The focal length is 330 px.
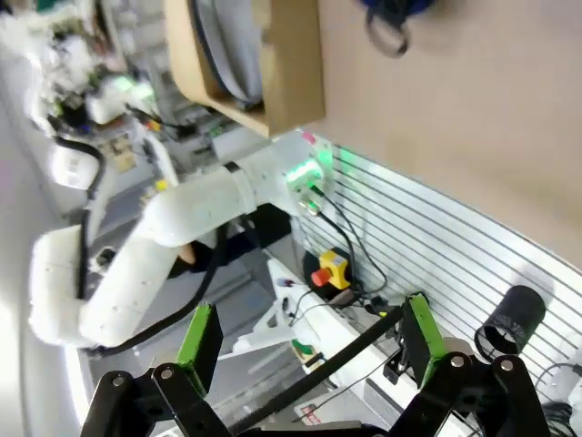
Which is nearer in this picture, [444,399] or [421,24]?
[444,399]

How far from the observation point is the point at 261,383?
2.57m

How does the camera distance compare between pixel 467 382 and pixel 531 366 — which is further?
pixel 531 366

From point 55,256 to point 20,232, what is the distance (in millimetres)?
3494

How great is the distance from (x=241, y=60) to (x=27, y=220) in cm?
436.1

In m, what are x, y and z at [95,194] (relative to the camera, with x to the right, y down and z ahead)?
(-0.471, -0.073, 0.705)

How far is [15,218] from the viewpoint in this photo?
2.90 m

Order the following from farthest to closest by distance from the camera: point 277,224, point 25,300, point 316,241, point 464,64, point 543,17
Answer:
point 25,300 > point 277,224 > point 316,241 > point 464,64 > point 543,17

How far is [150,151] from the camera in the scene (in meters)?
2.59

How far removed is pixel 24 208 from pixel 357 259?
437.4 cm

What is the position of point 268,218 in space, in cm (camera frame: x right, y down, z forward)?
(-14.7, -4.3, 217.1)

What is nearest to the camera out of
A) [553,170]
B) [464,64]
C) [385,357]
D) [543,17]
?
[543,17]

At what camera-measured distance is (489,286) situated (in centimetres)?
47.1

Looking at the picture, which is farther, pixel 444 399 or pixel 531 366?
pixel 531 366

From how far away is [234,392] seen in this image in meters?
2.59

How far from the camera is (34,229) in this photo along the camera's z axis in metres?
3.39

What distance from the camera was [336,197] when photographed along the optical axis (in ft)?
2.42

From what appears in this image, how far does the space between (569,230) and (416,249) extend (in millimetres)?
392

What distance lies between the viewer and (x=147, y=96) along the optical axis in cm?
183.7

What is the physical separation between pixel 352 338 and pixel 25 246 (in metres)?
3.90

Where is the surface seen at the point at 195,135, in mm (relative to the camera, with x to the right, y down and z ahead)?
(-638, -598, 2113)

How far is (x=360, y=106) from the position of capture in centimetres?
35.5

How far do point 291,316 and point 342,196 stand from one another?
0.47m
